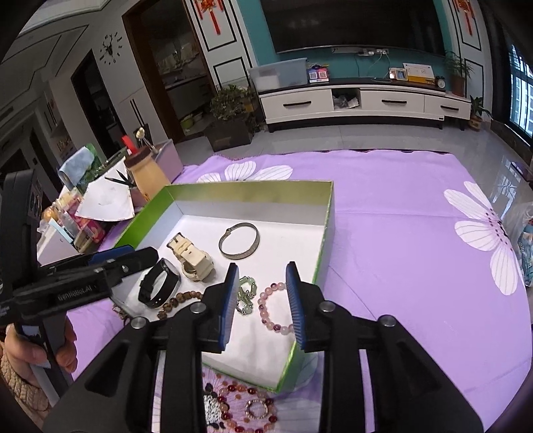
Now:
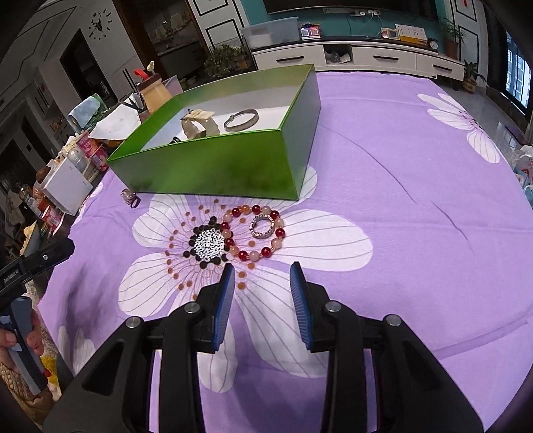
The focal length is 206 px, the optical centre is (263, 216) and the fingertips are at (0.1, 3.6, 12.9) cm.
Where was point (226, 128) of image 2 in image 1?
[221, 253]
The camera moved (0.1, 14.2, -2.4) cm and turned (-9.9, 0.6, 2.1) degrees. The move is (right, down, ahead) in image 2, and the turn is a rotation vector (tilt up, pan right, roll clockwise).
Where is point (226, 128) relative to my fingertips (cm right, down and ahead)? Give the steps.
Same point in image 1: (221, 253)
Lens distortion: too large to triangulate
Depth by eye ≈ 29.8 cm
Right of the camera ≈ -5.9 cm
Down from the camera ≈ -13.9 cm
From the fingertips = (right, down, depth) − fingertips = (-5.9, -13.9, 29.8) − (0.1, 3.6, 12.9) = (-6.0, -17.5, 16.9) cm
Is that point where the fingertips would close? no
